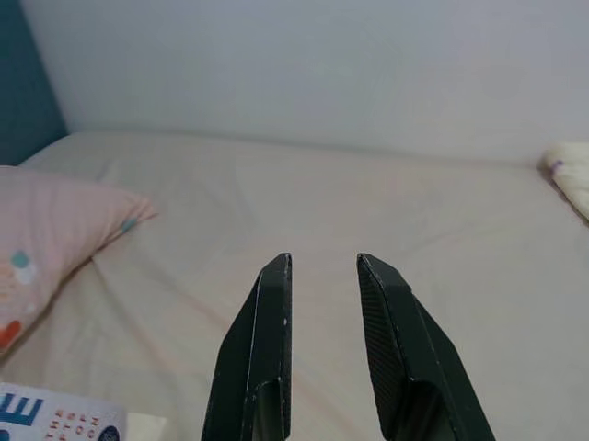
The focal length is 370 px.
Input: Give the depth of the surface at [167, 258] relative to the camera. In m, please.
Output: 0.624 m
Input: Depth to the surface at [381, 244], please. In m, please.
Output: 0.679 m
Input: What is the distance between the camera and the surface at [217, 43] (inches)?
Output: 33.8 in
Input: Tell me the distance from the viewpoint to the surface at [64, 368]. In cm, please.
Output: 46.7 cm
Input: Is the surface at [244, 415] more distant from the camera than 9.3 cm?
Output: No
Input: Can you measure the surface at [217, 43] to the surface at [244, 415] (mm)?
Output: 921 mm
